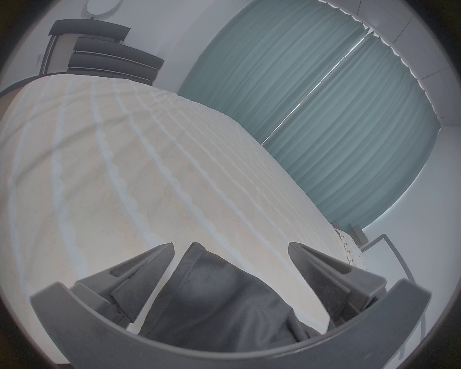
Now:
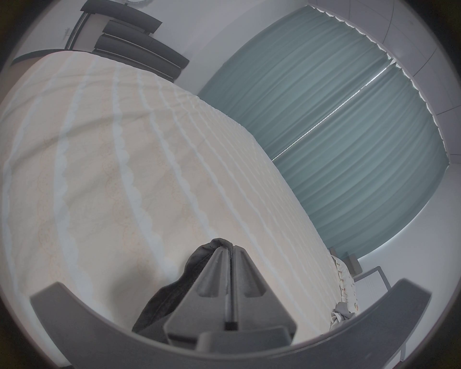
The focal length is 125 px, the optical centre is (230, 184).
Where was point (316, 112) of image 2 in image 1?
[298, 90]
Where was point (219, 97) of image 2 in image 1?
[200, 91]
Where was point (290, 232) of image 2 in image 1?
[284, 207]
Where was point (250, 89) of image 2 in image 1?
[229, 77]
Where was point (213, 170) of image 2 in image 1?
[195, 157]
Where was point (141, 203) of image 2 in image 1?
[126, 190]
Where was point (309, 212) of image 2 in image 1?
[307, 189]
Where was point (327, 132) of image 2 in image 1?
[313, 108]
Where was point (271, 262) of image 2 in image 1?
[264, 235]
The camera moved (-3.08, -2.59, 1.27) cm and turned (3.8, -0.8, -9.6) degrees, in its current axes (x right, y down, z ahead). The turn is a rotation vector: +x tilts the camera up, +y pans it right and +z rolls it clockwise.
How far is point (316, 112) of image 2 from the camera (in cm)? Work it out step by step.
Match in image 1: (298, 90)
Lens distortion: too large to triangulate
Depth by eye ≈ 108.6 cm
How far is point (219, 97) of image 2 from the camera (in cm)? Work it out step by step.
Match in image 1: (200, 91)
Lens distortion: too large to triangulate
Depth by eye ≈ 162.9 cm
